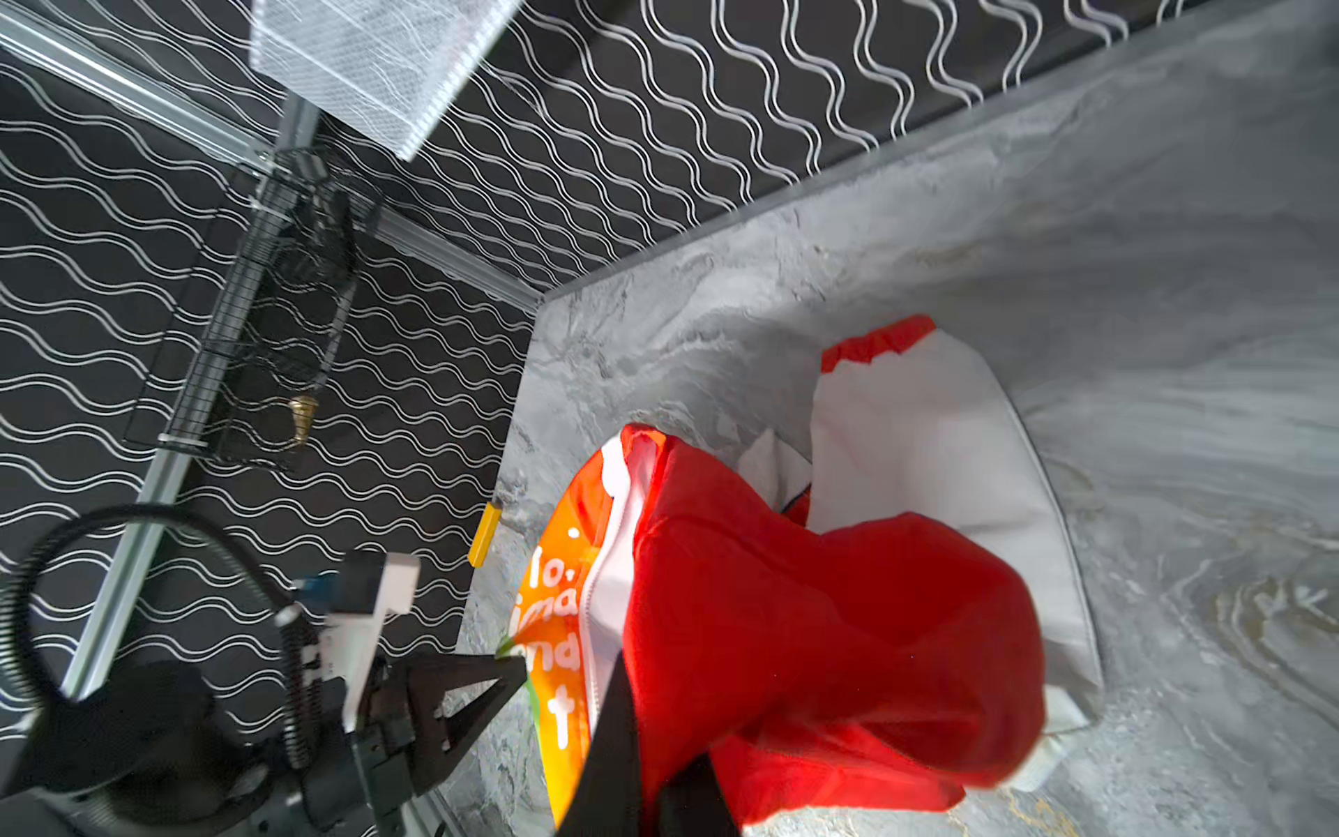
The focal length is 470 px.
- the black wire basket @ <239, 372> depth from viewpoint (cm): 61.8
